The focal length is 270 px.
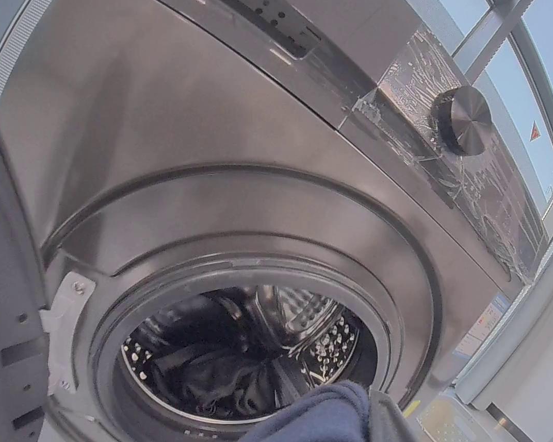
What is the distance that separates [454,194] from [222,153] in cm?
19.4

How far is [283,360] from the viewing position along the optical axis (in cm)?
57.1

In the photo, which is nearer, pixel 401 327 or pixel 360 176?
pixel 360 176

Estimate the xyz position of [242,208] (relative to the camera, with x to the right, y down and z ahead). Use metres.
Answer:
(-0.024, -0.009, 0.194)

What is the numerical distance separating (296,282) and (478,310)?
0.263m

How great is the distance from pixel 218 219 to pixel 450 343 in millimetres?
324

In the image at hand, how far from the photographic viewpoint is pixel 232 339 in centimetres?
56.0

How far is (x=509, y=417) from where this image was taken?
1191 millimetres

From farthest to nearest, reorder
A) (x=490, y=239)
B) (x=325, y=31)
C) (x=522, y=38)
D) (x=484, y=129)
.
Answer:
(x=522, y=38) > (x=490, y=239) > (x=484, y=129) > (x=325, y=31)

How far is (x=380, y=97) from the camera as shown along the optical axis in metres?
0.167

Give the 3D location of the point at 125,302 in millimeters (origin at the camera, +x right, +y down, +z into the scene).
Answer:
(-116, 57, 192)

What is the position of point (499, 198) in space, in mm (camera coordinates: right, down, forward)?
(227, -31, 215)

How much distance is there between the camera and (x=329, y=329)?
0.590 m

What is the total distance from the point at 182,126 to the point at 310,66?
0.087 metres

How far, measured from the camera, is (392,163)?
18.9 centimetres

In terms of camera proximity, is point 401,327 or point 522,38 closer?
point 401,327

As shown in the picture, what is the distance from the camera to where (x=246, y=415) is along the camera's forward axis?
0.367 m

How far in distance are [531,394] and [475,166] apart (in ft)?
7.760

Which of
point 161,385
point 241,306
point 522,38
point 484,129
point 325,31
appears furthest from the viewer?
point 522,38

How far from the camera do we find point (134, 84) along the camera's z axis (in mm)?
153

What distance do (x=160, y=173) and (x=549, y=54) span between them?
2.057 metres

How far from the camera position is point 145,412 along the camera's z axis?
0.283 metres
